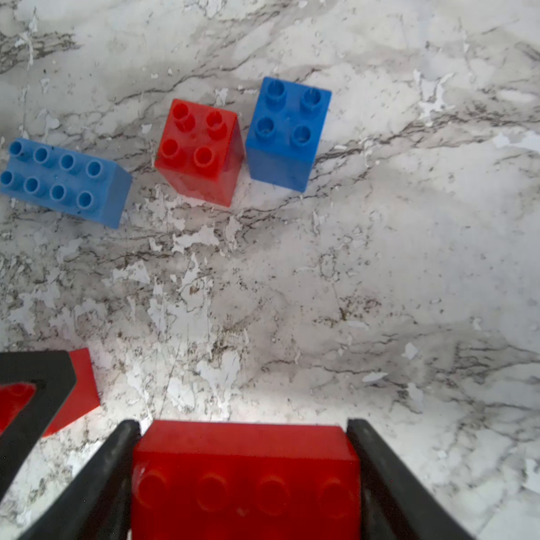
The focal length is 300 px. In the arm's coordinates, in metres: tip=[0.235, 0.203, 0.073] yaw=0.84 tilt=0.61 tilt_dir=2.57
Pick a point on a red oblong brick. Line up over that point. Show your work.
Red oblong brick: pixel (245, 471)
Where the gripper would land: (237, 441)
Error right in the image ≈ 0.005 m
Error up in the image ≈ 0.005 m (measured in the arm's xy plane; from this camera angle, the point appears below the landing spot)
Image right, in the arm's axes = (cos(yaw), sin(yaw)) = (cos(0.84), sin(0.84)) = (0.667, 0.745)
Image up, in the arm's axes = (-sin(yaw), cos(yaw)) = (-0.745, 0.667)
Move = error right * image right + error up * image up = 0.005 * (0.667, 0.745) + 0.005 * (-0.745, 0.667) = (0.000, 0.007) m
Goal = tip + move = (0.235, 0.203) + (0.000, 0.007) = (0.235, 0.210) m
Length of the move = sqrt(0.000^2 + 0.007^2) = 0.007 m
Lined up before moving (within 0.02 m)? 0.007 < 0.02, so yes
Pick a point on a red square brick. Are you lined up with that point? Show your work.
Red square brick: pixel (198, 149)
Where the gripper would land: (237, 441)
Error right in the image ≈ -0.021 m
Error up in the image ≈ 0.104 m
Image right, in the arm's axes = (cos(yaw), sin(yaw)) = (cos(0.84), sin(0.84)) = (0.667, 0.745)
Image up, in the arm's axes = (-sin(yaw), cos(yaw)) = (-0.745, 0.667)
Move = error right * image right + error up * image up = -0.021 * (0.667, 0.745) + 0.104 * (-0.745, 0.667) = (-0.091, 0.054) m
Goal = tip + move = (0.235, 0.203) + (-0.091, 0.054) = (0.144, 0.257) m
Length of the move = sqrt((-0.091)^2 + 0.054^2) = 0.106 m
Lined up (within 0.02 m)? 0.106 >= 0.02, so no
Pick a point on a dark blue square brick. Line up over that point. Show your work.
Dark blue square brick: pixel (288, 131)
Where the gripper would land: (237, 441)
Error right in the image ≈ 0.019 m
Error up in the image ≈ 0.112 m
Image right, in the arm's axes = (cos(yaw), sin(yaw)) = (cos(0.84), sin(0.84)) = (0.667, 0.745)
Image up, in the arm's axes = (-sin(yaw), cos(yaw)) = (-0.745, 0.667)
Move = error right * image right + error up * image up = 0.019 * (0.667, 0.745) + 0.112 * (-0.745, 0.667) = (-0.071, 0.089) m
Goal = tip + move = (0.235, 0.203) + (-0.071, 0.089) = (0.164, 0.292) m
Length of the move = sqrt((-0.071)^2 + 0.089^2) = 0.114 m
Lined up before moving (within 0.02 m)? 0.114 >= 0.02, so no
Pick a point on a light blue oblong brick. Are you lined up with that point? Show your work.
Light blue oblong brick: pixel (63, 183)
Where the gripper would land: (237, 441)
Error right in the image ≈ -0.101 m
Error up in the image ≈ 0.102 m
Image right, in the arm's axes = (cos(yaw), sin(yaw)) = (cos(0.84), sin(0.84)) = (0.667, 0.745)
Image up, in the arm's axes = (-sin(yaw), cos(yaw)) = (-0.745, 0.667)
Move = error right * image right + error up * image up = -0.101 * (0.667, 0.745) + 0.102 * (-0.745, 0.667) = (-0.143, -0.007) m
Goal = tip + move = (0.235, 0.203) + (-0.143, -0.007) = (0.092, 0.196) m
Length of the move = sqrt((-0.143)^2 + (-0.007)^2) = 0.143 m
Lined up (within 0.02 m)? 0.143 >= 0.02, so no
